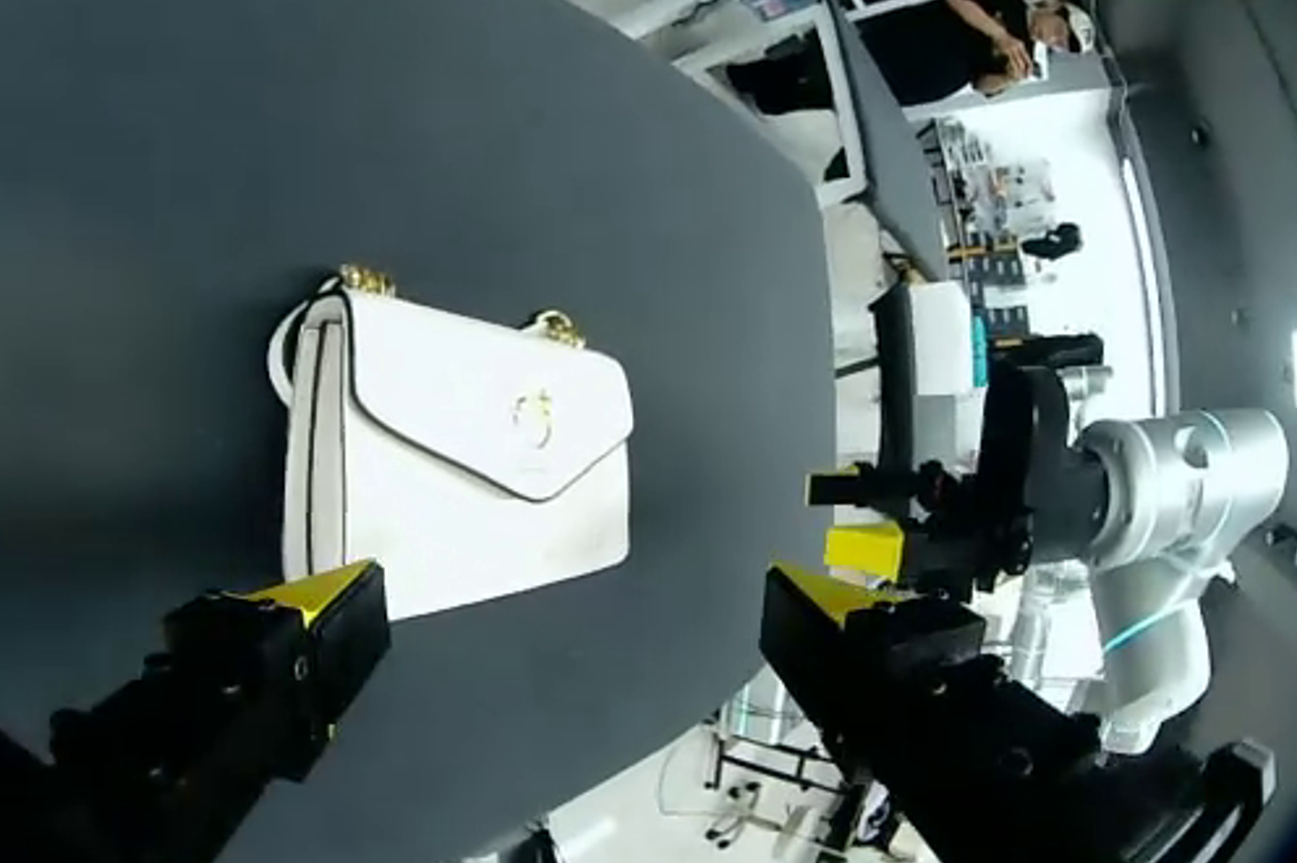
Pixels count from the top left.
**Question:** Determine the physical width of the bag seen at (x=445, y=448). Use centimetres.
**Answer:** Approximately 13.1cm

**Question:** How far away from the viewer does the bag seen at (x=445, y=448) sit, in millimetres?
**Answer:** Approximately 221mm

